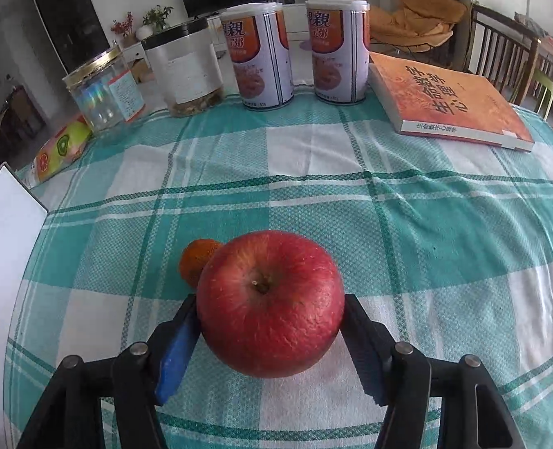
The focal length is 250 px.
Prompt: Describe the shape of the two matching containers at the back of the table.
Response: Upright cylinders

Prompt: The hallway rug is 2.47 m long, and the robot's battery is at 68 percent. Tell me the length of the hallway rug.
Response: The hallway rug is 2.47 m long.

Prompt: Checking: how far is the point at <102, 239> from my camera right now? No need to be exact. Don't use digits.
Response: one hundred eighty-seven millimetres

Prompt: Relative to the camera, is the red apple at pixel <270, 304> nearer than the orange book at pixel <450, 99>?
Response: yes

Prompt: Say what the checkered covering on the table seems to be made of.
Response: It seems to be made of woven fabric.

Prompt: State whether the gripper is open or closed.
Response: The gripper is open, with its fingers spread to either side of the apple.

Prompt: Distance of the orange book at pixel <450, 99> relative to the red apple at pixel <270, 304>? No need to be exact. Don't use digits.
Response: two hundred eighty-three millimetres

